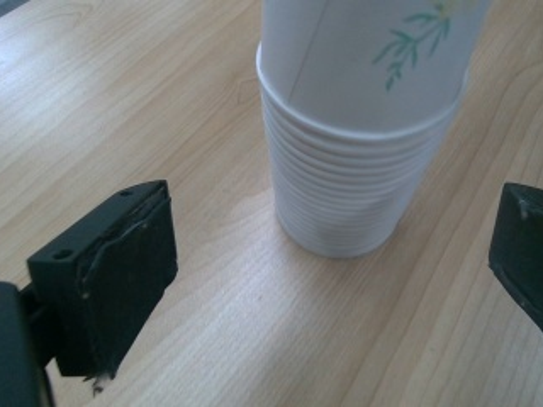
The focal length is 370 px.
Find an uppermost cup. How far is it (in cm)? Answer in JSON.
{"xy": [363, 63], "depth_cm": 9.8}
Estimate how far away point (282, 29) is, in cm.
10.5
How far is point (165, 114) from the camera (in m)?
0.246
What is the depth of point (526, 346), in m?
0.181
